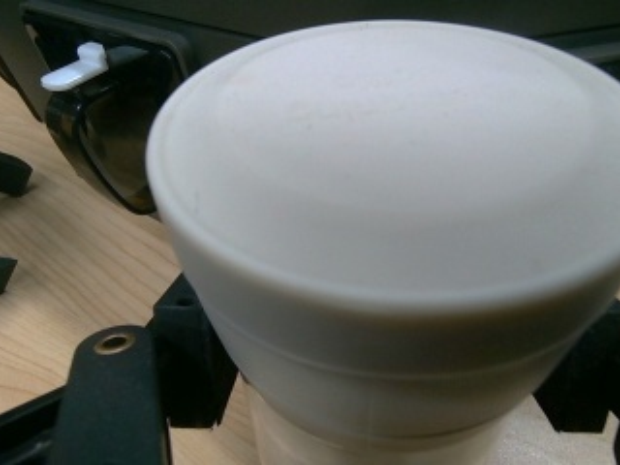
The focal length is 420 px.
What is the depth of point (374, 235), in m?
0.045
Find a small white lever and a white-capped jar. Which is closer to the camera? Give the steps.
Small white lever: pixel (74, 66), depth ≈ 11.6 cm
White-capped jar: pixel (413, 194), depth ≈ 4.8 cm
Comparison: 4.8 < 11.6
Answer: white-capped jar
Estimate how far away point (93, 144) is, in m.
0.124
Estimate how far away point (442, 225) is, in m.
0.046
